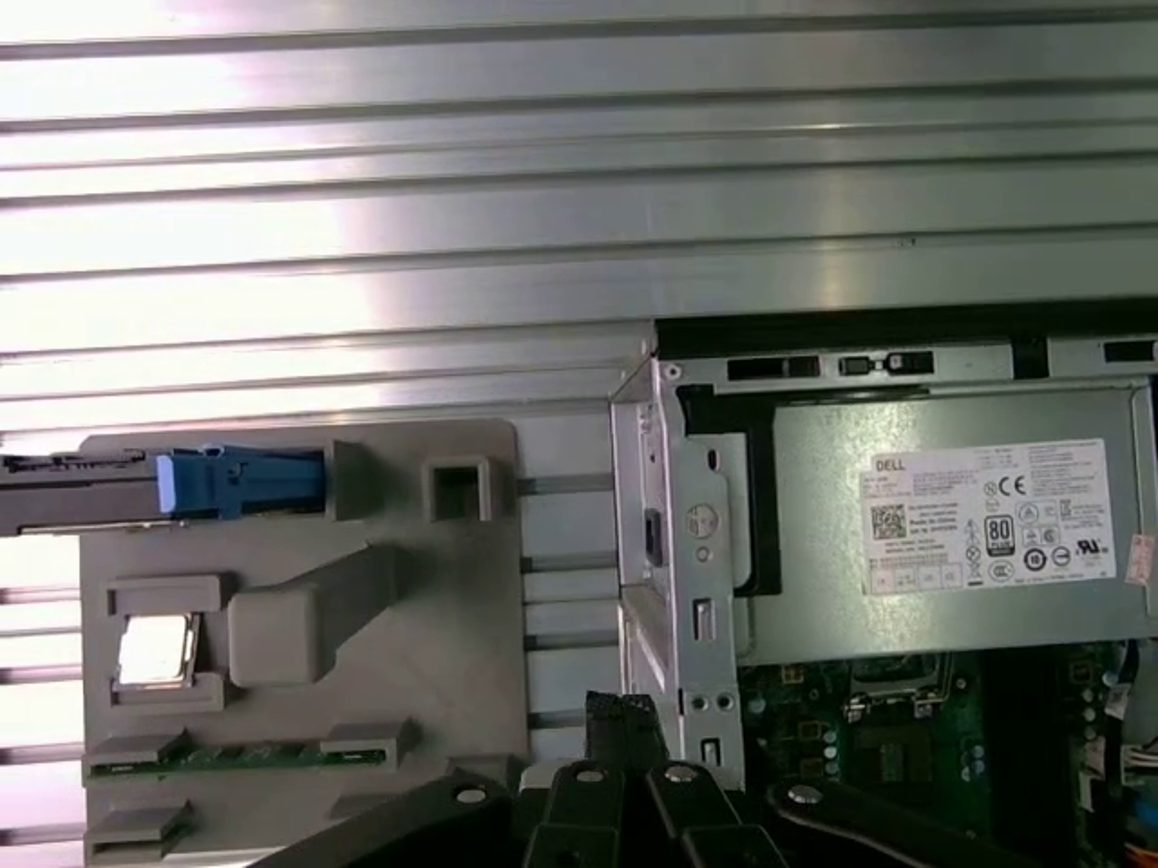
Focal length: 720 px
How wide must the gripper open to fit around the white sticker?
Options: 0.01 m | 0.04 m | 0.02 m
0.04 m

The white sticker, length end to end?
Options: 0.13 m | 0.08 m
0.08 m

In this image, is the small square silver chip narrower than 0.08 m?
Options: No | Yes
Yes

Please identify which of the small square silver chip and the white sticker is nearest the camera.
Options: the small square silver chip | the white sticker
the white sticker

